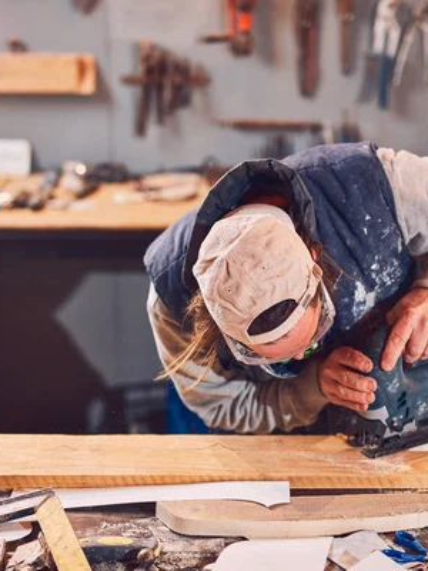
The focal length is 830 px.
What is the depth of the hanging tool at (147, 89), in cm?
344.1
